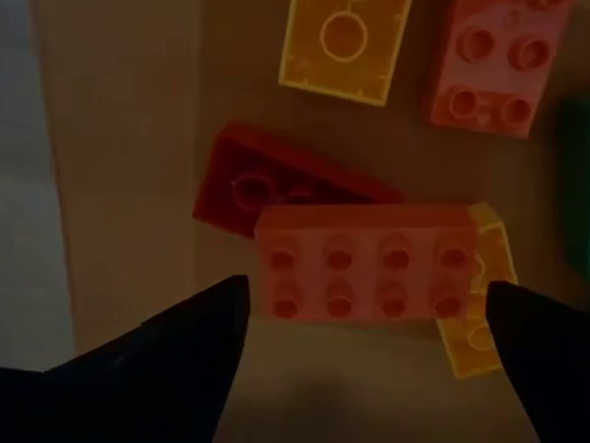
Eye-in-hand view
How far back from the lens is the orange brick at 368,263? roughly 0.117 metres
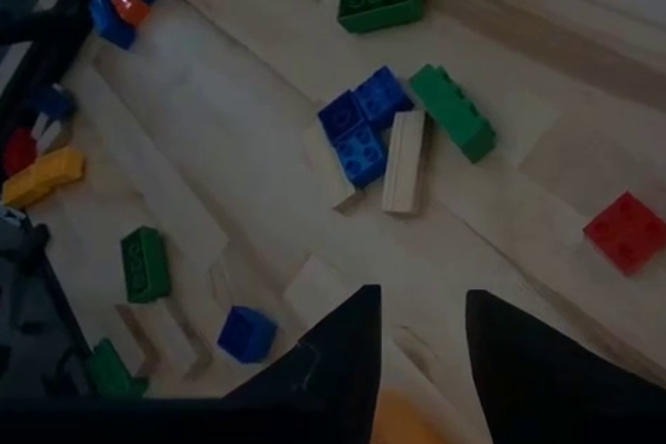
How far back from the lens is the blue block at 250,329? roughly 0.336 metres
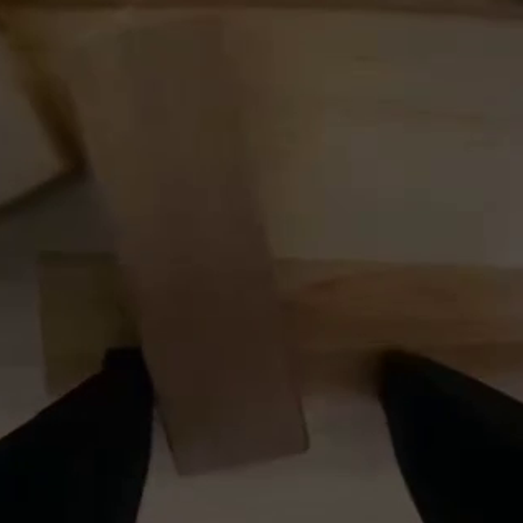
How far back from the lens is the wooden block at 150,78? roughly 0.079 metres
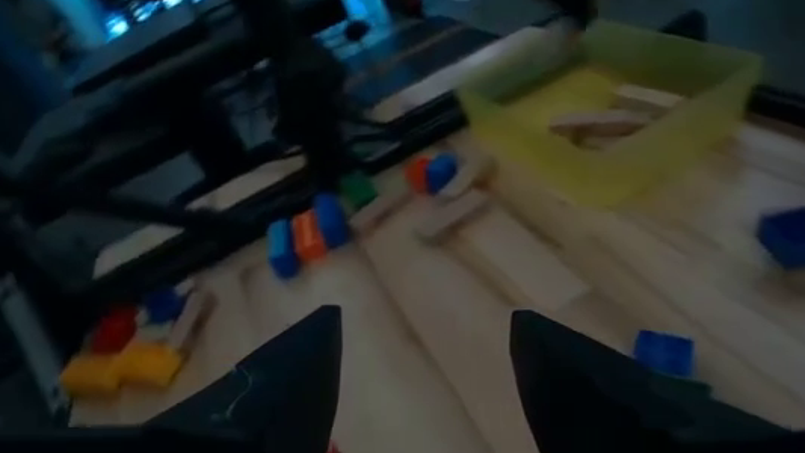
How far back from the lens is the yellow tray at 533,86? roughly 0.638 metres
